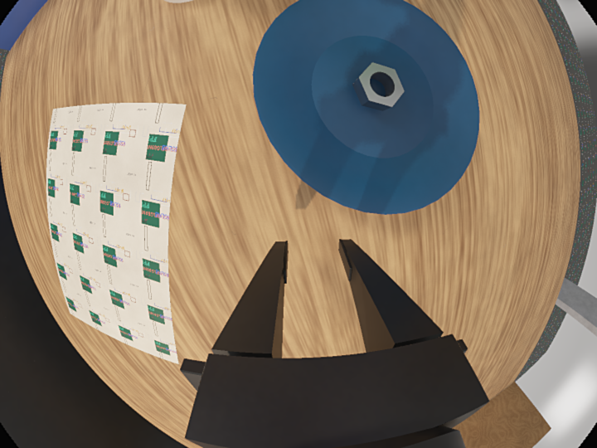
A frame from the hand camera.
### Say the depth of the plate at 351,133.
15.7cm

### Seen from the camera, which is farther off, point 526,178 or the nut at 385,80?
point 526,178

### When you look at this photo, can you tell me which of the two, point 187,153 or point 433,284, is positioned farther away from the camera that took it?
point 433,284

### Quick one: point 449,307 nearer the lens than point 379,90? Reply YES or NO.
NO

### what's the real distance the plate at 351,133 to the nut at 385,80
5.3cm

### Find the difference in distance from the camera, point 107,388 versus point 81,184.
22.3cm

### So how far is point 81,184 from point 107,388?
71.4cm

